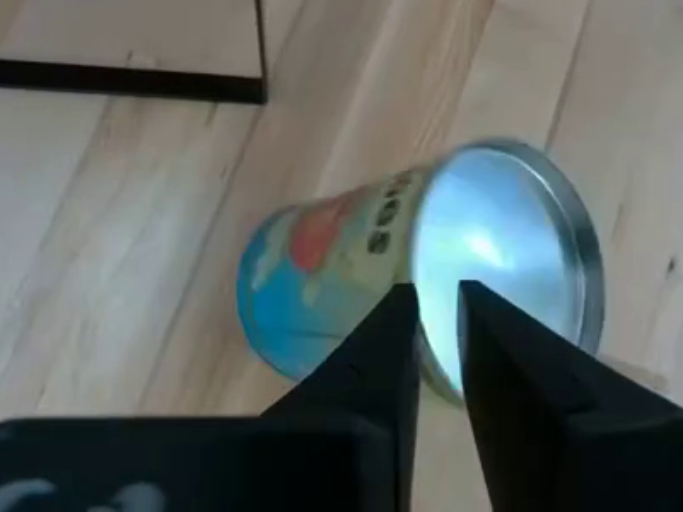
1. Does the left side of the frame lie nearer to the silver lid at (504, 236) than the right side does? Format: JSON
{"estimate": "no"}
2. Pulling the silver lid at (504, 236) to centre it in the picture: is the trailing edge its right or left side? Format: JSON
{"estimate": "right"}
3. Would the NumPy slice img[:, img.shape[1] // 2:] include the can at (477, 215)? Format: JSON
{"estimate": "yes"}
